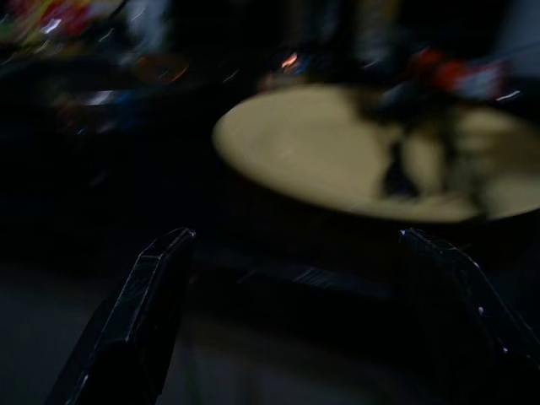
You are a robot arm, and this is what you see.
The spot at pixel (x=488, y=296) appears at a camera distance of 7.1 cm.
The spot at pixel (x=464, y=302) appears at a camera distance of 7.1 cm.
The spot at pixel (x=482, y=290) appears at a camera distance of 7.2 cm.
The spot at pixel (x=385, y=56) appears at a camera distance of 42.8 cm.
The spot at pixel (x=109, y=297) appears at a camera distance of 7.2 cm.
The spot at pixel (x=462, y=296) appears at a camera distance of 7.2 cm.
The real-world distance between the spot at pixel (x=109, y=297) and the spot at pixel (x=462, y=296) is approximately 7.5 cm.
